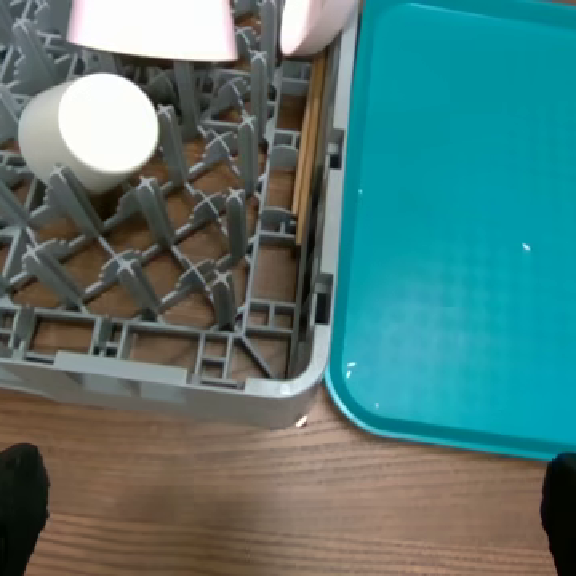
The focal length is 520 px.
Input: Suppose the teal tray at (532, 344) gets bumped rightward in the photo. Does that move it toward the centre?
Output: No.
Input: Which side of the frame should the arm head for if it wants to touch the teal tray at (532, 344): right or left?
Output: Right.
